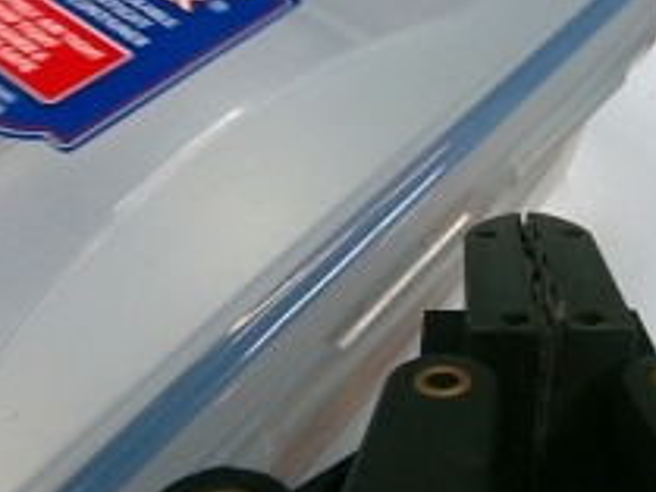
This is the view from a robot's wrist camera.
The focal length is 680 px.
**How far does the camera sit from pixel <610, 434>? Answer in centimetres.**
About 7.3 cm.

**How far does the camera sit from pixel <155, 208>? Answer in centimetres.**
About 17.1 cm.

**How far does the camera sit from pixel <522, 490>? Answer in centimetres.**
About 7.7 cm.

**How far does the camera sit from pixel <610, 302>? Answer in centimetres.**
About 8.0 cm.

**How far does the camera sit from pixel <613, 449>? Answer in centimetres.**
About 7.2 cm.

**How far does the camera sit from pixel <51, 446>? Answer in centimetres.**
About 12.9 cm.

